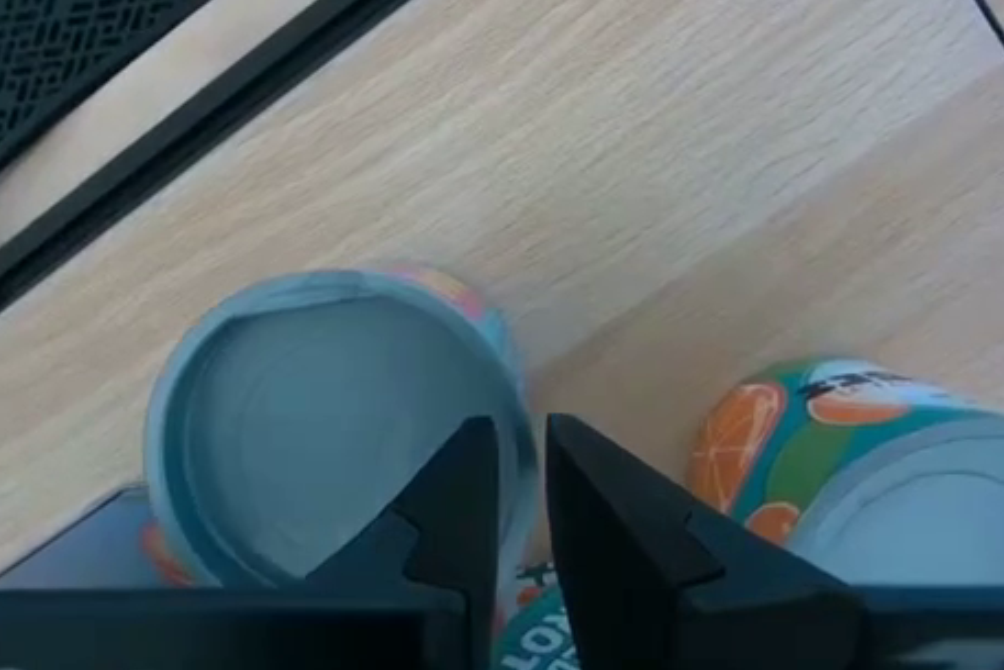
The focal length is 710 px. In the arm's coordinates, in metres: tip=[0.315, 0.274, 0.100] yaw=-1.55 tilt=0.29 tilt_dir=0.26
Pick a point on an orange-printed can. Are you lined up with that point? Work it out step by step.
Orange-printed can: at (917, 479)
Spot straight below the gripper: (514, 386)
Offset right in the picture ≈ 0.064 m
Offset up in the picture ≈ -0.006 m
Picture right, in the arm's axes = (cos(yaw), sin(yaw)) = (cos(-1.55), sin(-1.55)) = (0.021, -1.000)
Picture up, in the arm's axes = (-sin(yaw), cos(yaw)) = (1.000, 0.021)
Move = offset right * picture right + offset up * picture up = 0.064 * (0.021, -1.000) + (-0.006) * (1.000, 0.021) = (-0.005, -0.064) m
New position = tip + move = (0.315, 0.274) + (-0.005, -0.064) = (0.310, 0.210) m
Distance to move = sqrt((-0.005)^2 + (-0.064)^2) = 0.064 m
Lined up (within 0.02 m)? 0.064 >= 0.02, so no
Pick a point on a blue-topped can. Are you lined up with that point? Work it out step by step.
Blue-topped can: at (328, 438)
Spot straight below the gripper: (514, 386)
Offset right in the picture ≈ -0.029 m
Offset up in the picture ≈ 0.002 m
Picture right, in the arm's axes = (cos(yaw), sin(yaw)) = (cos(-1.55), sin(-1.55)) = (0.021, -1.000)
Picture up, in the arm's axes = (-sin(yaw), cos(yaw)) = (1.000, 0.021)
Move = offset right * picture right + offset up * picture up = -0.029 * (0.021, -1.000) + 0.002 * (1.000, 0.021) = (0.001, 0.029) m
New position = tip + move = (0.315, 0.274) + (0.001, 0.029) = (0.316, 0.303) m
Distance to move = sqrt(0.001^2 + 0.029^2) = 0.029 m
Lined up (within 0.02 m)? 0.029 >= 0.02, so no
